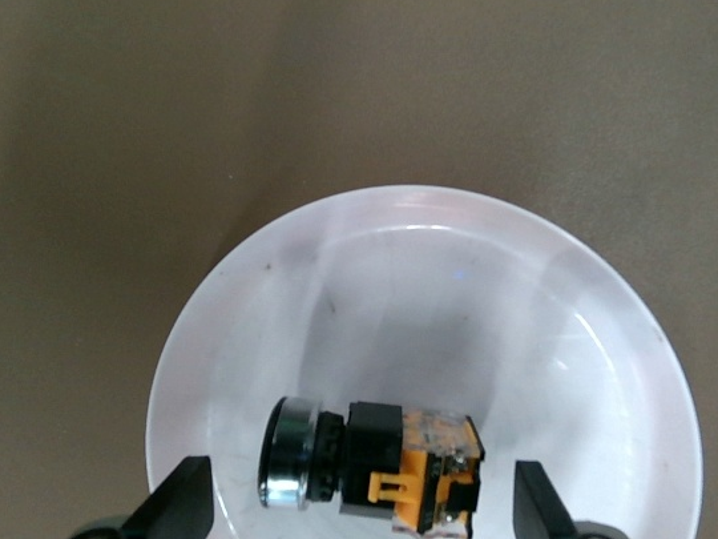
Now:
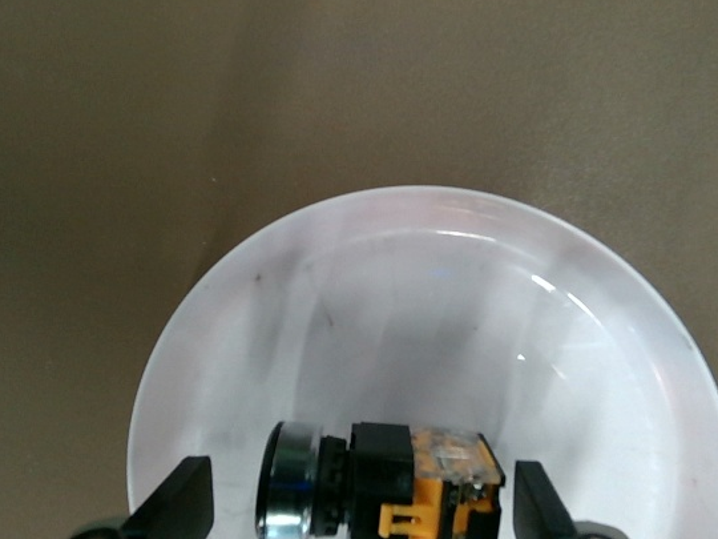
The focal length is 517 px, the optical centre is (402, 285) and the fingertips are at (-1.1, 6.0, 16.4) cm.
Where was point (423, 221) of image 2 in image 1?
[420, 219]
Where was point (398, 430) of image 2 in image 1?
[391, 409]
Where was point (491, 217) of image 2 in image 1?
[483, 217]
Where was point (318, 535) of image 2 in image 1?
[314, 500]
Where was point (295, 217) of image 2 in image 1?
[302, 212]
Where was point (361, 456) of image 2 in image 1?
[355, 429]
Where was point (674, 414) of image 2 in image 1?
[648, 403]
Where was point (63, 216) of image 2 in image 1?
[95, 208]
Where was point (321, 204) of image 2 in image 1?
[326, 200]
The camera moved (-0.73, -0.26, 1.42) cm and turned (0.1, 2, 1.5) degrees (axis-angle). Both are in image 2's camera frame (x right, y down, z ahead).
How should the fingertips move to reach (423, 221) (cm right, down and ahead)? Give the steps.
Same point in image 1: (420, 219)
Lens distortion: small
With the camera's turn undone = (420, 219) rotated by (-0.1, -2, -1.5) degrees = (400, 220)
Disparity in x = 400 - 423 = -23 px
Pixels from centre = 400 - 402 = -2 px
Depth = (focal length × move right - pixels from centre × move ahead) / disparity = (517 × (-0.73) - (-2) × 1.42) / (-23) = (-377.41 - (-2.84)) / (-23) = -374.57 / (-23) = 16.3 cm
Right of the camera = (x - centre x) × depth / focal length = (423 - 402) × 16.3 / 517 = 0.7 cm
Down from the camera = (y - centre y) × depth / focal length = (221 - 285) × 16.3 / 517 = -2.0 cm
Offset = (right, down, depth) - fingertips = (0.7, -2.0, 16.3) - (-1.1, 6.0, 16.4) = (1.8, -8.0, -0.1) cm
Between the fingers? no
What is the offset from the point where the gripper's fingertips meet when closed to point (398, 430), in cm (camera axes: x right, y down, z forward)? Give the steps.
Same point in image 1: (391, 409)
Lens distortion: small
With the camera's turn undone = (391, 409) rotated by (-0.1, -2, -1.5) degrees = (376, 411)
Disparity in x = 376 - 398 = -22 px
Pixels from centre = 376 - 402 = -26 px
Depth = (focal length × move right - pixels from centre × move ahead) / disparity = (517 × (-0.73) - (-26) × 1.42) / (-22) = (-377.41 - (-36.92)) / (-22) = -340.49 / (-22) = 15.5 cm
Right of the camera = (x - centre x) × depth / focal length = (398 - 402) × 15.5 / 517 = -0.1 cm
Down from the camera = (y - centre y) × depth / focal length = (430 - 285) × 15.5 / 517 = 4.3 cm
Offset = (right, down, depth) - fingertips = (-0.1, 4.3, 15.5) - (-1.1, 6.0, 16.4) = (1.0, -1.7, -0.9) cm
Between the fingers? maybe
